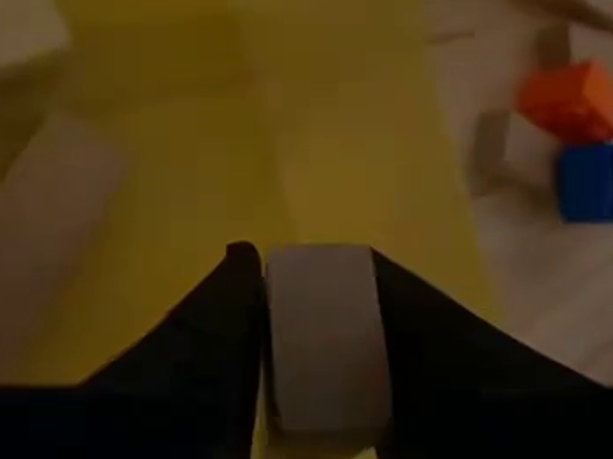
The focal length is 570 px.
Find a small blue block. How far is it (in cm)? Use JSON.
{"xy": [601, 174], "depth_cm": 21.9}
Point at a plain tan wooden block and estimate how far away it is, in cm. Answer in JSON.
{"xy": [18, 251], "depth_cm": 13.5}
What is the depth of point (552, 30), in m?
0.266
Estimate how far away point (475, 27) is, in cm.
24.7
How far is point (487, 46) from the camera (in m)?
0.250
